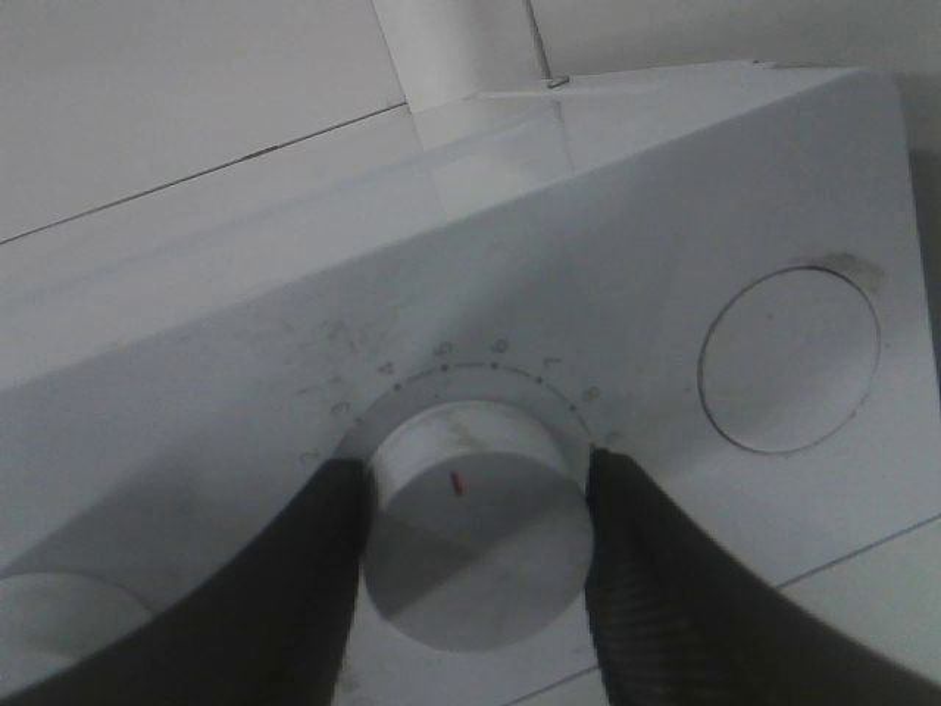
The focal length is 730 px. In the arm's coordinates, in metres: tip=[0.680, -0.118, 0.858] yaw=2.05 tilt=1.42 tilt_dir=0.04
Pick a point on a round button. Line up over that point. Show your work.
Round button: at (788, 359)
Spot straight below the gripper: (471, 514)
Offset right in the picture ≈ -0.005 m (as if seen from straight overhead; perspective puts the point's pixel right of the landing spot)
Offset up in the picture ≈ -0.011 m (as if seen from straight overhead; perspective puts the point's pixel above the landing spot)
Picture right, in the arm's axes = (cos(yaw), sin(yaw)) = (cos(2.05), sin(2.05)) = (-0.461, 0.887)
Picture up, in the arm's axes = (-sin(yaw), cos(yaw)) = (-0.887, -0.461)
Move = offset right × picture right + offset up × picture up = -0.005 × (-0.461, 0.887) + (-0.011) × (-0.887, -0.461) = (0.012, 0.001) m
Goal = tip + move = (0.680, -0.118) + (0.012, 0.001) = (0.692, -0.117) m
Distance to move = √(0.012² + 0.001²) = 0.012 m
Lined up before the move (within 0.02 m)? 0.012 < 0.02, so yes
